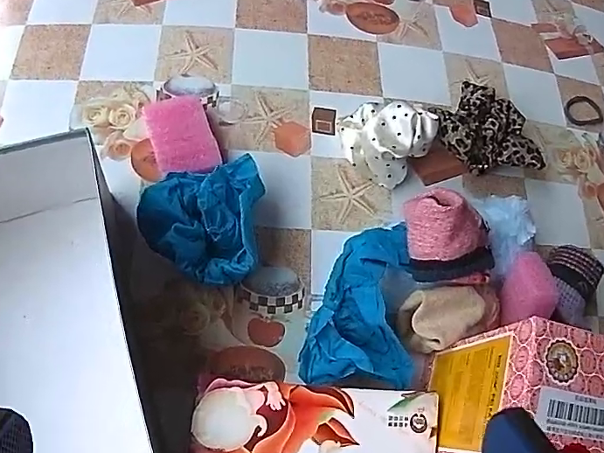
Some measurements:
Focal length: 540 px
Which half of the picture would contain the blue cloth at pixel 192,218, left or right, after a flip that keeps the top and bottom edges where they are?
right
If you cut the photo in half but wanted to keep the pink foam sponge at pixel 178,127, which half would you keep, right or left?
left
